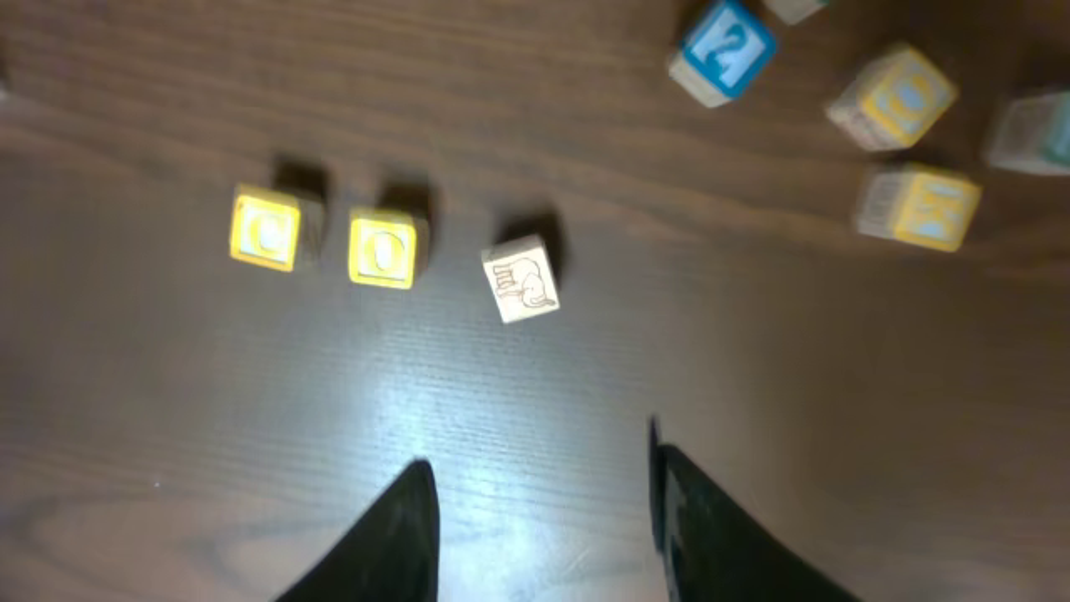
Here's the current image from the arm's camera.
Someone sees this photo directly on a screen. Which half, right or left, should they look at to find the yellow-topped cube at pixel (264, 226)? Format: JSON
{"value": "left"}
Turned upside down by a half turn, would the image show the yellow-topped cube at pixel (264, 226) in its right half? Format: JSON
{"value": "yes"}
